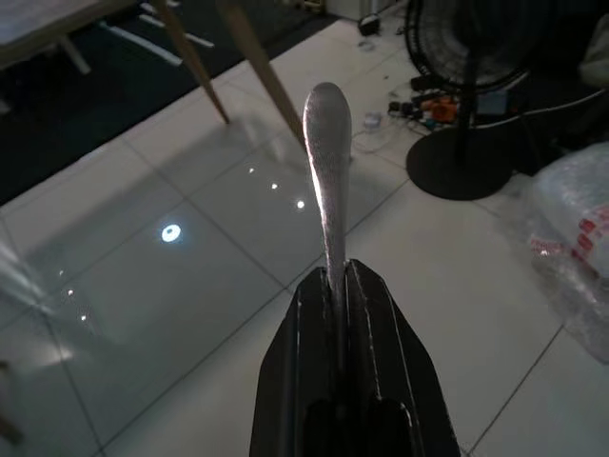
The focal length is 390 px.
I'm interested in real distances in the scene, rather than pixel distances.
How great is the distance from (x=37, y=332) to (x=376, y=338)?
118.5 cm

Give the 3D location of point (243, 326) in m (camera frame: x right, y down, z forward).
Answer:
(-0.152, 0.230, 0.904)

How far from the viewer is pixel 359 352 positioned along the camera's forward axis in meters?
0.072

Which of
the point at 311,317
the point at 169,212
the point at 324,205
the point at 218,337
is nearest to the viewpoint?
the point at 311,317

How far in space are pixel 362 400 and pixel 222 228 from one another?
1.074 metres

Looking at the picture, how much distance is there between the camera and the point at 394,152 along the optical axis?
3.850ft

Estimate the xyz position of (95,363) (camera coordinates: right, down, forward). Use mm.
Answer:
(-501, 321, 914)

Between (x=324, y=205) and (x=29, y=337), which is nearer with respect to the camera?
(x=324, y=205)

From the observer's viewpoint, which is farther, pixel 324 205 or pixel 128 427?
pixel 128 427

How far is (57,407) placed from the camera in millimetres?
870

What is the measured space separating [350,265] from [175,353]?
2.955 feet

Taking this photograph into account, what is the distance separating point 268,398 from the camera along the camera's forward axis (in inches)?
2.67

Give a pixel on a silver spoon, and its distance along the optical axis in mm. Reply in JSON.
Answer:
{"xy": [325, 162], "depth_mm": 106}

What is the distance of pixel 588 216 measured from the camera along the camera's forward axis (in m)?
0.689

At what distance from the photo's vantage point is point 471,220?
37.86 inches

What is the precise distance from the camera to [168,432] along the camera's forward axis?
80.4 cm

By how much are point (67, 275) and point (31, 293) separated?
0.329 ft

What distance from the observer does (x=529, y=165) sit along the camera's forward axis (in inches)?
40.33
